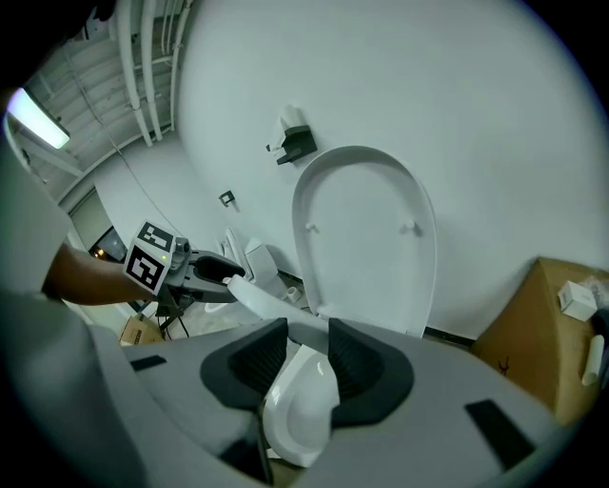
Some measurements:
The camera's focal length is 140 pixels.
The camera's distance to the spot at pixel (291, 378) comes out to 40.0 centimetres.
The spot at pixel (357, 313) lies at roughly 46.4 centimetres from the camera.
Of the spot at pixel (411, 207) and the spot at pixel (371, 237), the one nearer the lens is the spot at pixel (411, 207).
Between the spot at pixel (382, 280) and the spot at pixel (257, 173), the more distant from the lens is the spot at pixel (257, 173).
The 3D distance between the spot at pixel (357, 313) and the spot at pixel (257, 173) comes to 91.9 centimetres.
